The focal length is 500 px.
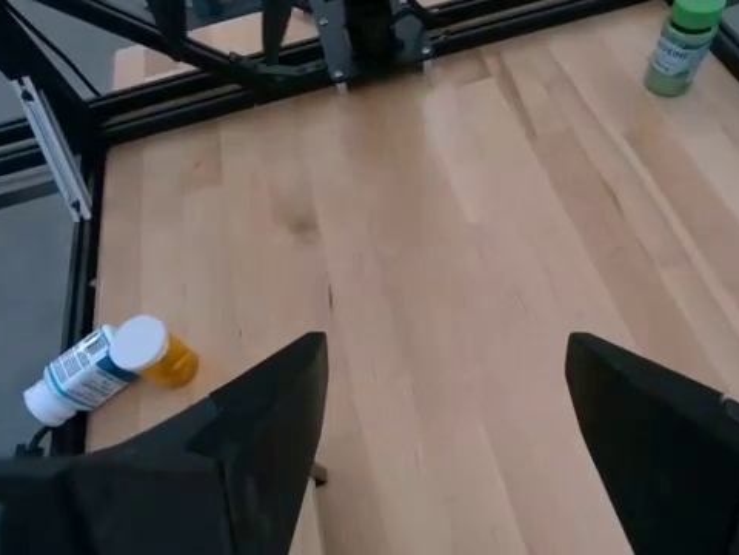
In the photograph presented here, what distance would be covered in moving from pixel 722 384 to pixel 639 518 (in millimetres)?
376

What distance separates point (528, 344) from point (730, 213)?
0.233 m

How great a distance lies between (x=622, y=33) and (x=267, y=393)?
67.2 cm

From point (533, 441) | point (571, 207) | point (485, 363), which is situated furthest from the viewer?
point (571, 207)

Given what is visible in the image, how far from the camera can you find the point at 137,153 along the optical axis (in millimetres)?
609

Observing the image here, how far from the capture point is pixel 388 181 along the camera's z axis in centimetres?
52.2

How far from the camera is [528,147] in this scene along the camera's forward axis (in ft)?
1.685

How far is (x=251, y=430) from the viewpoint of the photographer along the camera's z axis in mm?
70

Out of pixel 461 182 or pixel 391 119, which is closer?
pixel 461 182

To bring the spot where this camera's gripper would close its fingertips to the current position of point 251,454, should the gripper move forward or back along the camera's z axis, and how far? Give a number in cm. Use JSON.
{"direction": "back", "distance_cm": 3.8}

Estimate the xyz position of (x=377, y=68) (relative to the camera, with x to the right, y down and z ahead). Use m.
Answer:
(0.011, -0.247, 0.583)

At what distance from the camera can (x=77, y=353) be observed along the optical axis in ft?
1.377

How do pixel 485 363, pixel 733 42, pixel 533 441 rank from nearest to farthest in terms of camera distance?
1. pixel 533 441
2. pixel 485 363
3. pixel 733 42

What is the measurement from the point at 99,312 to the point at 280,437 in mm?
492

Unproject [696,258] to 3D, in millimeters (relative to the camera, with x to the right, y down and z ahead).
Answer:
(292, -17, 421)

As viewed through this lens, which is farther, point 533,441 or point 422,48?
point 422,48

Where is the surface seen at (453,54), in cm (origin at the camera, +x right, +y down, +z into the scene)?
(10.5, -27.6, 60.4)

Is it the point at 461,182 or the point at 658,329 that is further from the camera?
the point at 461,182

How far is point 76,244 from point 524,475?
49.9 centimetres

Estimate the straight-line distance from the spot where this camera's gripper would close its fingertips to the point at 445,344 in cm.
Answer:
32.1

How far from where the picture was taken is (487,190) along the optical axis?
495 millimetres

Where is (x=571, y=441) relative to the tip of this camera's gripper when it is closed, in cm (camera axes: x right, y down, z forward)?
(13.7, 10.7, 25.9)

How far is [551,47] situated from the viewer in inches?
22.94

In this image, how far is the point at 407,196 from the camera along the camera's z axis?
20.03 inches

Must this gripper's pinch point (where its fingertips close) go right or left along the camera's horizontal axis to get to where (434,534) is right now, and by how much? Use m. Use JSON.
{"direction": "right", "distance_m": 0.030}

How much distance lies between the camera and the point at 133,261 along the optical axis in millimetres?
528

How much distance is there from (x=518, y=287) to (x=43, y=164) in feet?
1.890
